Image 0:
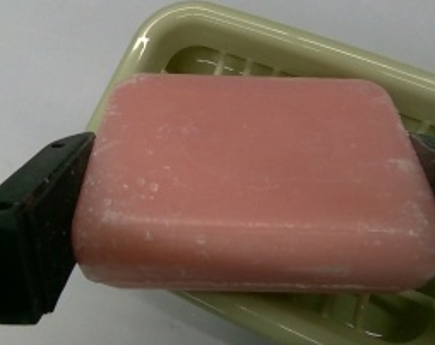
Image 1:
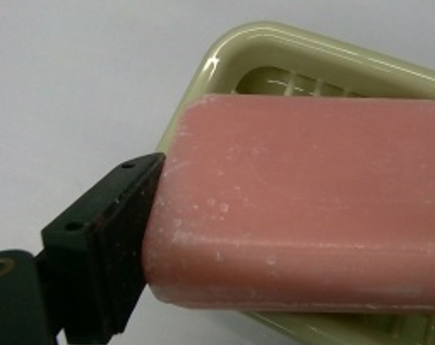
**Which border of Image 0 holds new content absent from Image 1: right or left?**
right

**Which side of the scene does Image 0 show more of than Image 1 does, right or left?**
right

